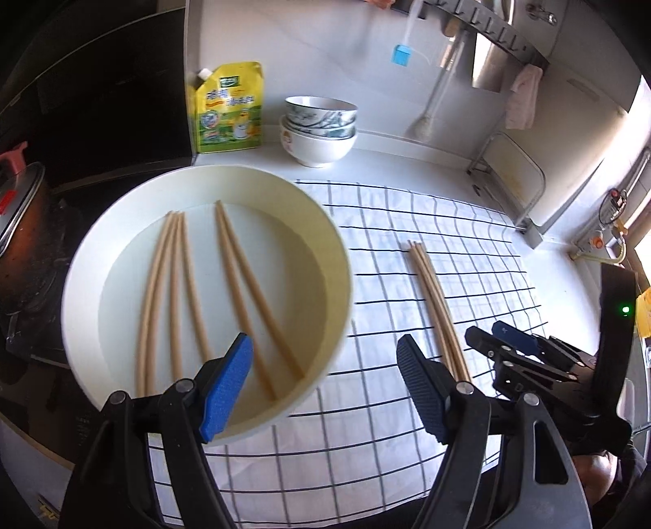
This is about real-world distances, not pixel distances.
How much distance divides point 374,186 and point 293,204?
0.169m

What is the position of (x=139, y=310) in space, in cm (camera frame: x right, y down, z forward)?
(-18.9, 3.8, 20.1)

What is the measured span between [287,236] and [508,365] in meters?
0.254

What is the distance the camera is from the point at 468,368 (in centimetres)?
26.0

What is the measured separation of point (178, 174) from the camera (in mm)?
243

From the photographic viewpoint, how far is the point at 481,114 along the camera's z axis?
41.9 centimetres

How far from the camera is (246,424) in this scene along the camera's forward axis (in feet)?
0.497

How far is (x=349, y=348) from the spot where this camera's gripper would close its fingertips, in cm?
13.2

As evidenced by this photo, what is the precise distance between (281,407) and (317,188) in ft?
0.999

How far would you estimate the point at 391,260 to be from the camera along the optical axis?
329 millimetres

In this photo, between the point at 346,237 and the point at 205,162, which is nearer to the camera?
the point at 346,237

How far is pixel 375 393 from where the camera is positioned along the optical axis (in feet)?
0.750

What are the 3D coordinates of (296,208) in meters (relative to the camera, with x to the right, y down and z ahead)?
(-0.032, -0.072, 0.270)

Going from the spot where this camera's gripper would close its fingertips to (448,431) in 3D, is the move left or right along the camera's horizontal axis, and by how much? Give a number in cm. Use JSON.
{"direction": "right", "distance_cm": 3.9}

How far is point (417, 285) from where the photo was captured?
12.45 inches

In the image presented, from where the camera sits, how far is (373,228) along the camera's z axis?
1.166 ft

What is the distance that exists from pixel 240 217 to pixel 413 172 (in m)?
0.385

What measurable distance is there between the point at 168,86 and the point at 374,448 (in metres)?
0.542

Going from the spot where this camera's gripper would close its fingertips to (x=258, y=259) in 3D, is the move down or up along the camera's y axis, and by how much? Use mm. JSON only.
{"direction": "up", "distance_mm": 49}

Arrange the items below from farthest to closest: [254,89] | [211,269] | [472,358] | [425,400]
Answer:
[254,89]
[472,358]
[211,269]
[425,400]

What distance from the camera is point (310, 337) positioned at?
0.226 m

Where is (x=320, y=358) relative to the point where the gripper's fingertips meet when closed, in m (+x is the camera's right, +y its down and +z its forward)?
(-0.003, 0.036, 0.069)

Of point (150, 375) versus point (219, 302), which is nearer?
point (150, 375)

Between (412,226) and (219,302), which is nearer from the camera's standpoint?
(219,302)

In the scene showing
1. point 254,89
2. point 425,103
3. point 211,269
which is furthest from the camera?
point 425,103

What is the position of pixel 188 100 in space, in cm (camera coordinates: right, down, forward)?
(-21.9, -27.7, 28.5)
